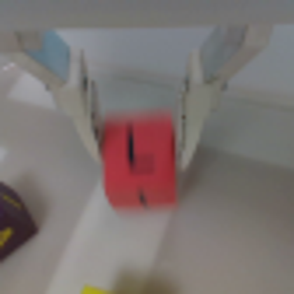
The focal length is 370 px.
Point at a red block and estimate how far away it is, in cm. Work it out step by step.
Pixel: (138, 155)
Endpoints: (138, 117), (138, 204)
Size in pixels = 204 - 117 = 87 px
Physical size ≈ 4.6 cm
Distance = focal length × physical size / size in pixels = 370 × 4.6 / 87 = 19.6 cm
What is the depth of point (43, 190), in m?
0.230
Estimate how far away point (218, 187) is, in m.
0.205
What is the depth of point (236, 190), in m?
0.202
